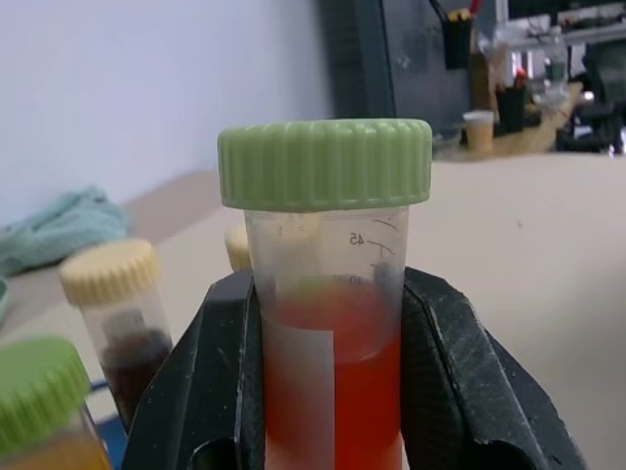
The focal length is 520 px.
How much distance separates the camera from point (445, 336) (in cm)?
7.1

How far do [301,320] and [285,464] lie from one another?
0.03m

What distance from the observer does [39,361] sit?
120mm

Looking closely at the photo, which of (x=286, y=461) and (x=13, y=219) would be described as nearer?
(x=286, y=461)

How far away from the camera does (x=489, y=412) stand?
0.06 metres

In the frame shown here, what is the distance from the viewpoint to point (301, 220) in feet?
0.24

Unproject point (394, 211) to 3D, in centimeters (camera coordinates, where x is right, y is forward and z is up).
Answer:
(1.2, 7.6, 0.3)

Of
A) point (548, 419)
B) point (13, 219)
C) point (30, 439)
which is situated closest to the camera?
point (548, 419)

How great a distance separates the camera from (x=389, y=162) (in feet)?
0.23

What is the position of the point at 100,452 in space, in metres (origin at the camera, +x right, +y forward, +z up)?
(-0.056, 0.129, -0.057)

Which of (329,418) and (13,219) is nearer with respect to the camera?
(329,418)

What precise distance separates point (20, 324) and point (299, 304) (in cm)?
42.1

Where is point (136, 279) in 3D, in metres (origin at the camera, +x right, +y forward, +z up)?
(-0.061, 0.174, -0.015)

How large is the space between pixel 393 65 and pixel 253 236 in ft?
3.67

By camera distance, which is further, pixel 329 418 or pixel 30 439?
pixel 30 439

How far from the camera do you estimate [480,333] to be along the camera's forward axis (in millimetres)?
72

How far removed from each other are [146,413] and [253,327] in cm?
2.2

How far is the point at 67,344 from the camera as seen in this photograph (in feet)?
0.42

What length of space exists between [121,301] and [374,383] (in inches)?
4.69

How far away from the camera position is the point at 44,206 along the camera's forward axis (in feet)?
2.05

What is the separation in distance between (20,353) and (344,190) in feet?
0.34

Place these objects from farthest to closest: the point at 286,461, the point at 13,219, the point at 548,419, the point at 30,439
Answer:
the point at 13,219 > the point at 30,439 > the point at 286,461 > the point at 548,419

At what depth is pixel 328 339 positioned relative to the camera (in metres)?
0.08
